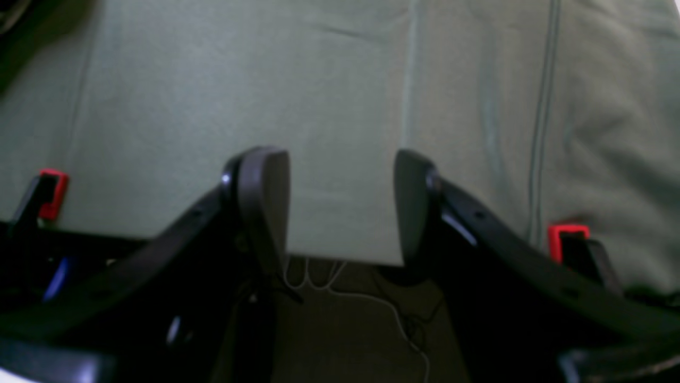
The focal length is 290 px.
Estimate the distance from the camera to the point at x=307, y=204. Use a full sentence. Answer: The z-distance from the camera to the point at x=307, y=204 is 218 mm.
Looking at this photo, what's the depth of the point at x=487, y=138? Use a full sentence. Answer: In camera coordinates, the point at x=487, y=138 has a depth of 240 mm.
Compute the depth of the point at x=672, y=100 in camera coordinates. Use a full sentence. Answer: The distance from the camera to the point at x=672, y=100 is 256 mm.
From where this photo was taken, how far away is the point at x=507, y=191? Use a full sentence. Answer: The camera's distance to the point at x=507, y=191 comes out to 236 mm.
What's the as-the-crow-flies distance from the point at x=487, y=138 to the point at x=507, y=191? Use a full sentence. Answer: As the crow flies, the point at x=487, y=138 to the point at x=507, y=191 is 46 mm.
Roughly how far is the point at x=651, y=229 from the point at x=313, y=174 in the actual scene? Use a full sentence. Answer: Between the point at x=651, y=229 and the point at x=313, y=174, the distance is 293 mm.
What's the distance from my viewpoint to the point at x=313, y=174? Use a full sentence. Answer: Along the camera's viewing axis, the point at x=313, y=174 is 221 mm out.
